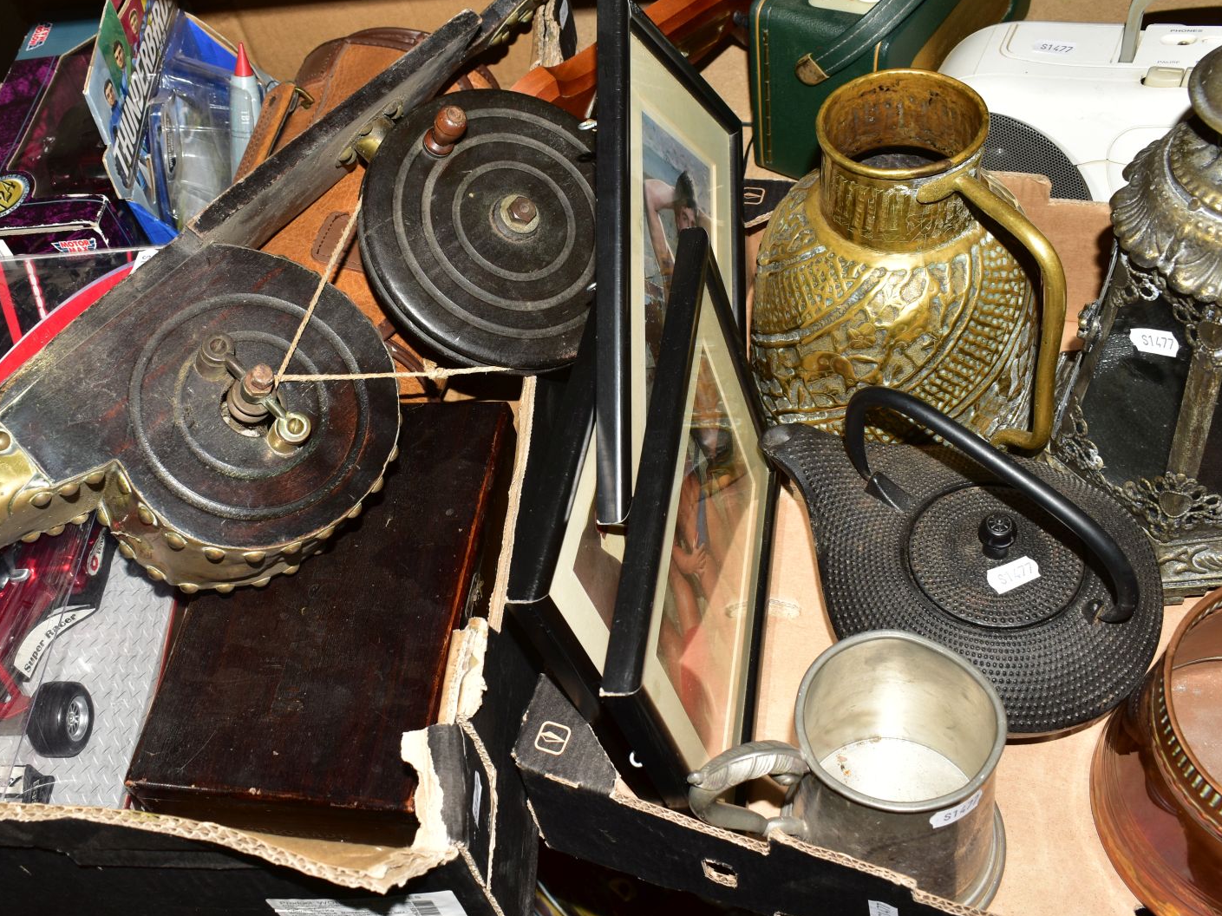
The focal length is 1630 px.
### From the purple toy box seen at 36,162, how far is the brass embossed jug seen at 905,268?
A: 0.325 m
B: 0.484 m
B

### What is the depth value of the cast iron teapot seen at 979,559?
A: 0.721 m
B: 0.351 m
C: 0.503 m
A

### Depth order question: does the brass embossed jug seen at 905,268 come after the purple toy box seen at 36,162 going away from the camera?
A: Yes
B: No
B

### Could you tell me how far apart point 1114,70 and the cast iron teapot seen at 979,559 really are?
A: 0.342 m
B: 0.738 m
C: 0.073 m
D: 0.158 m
A

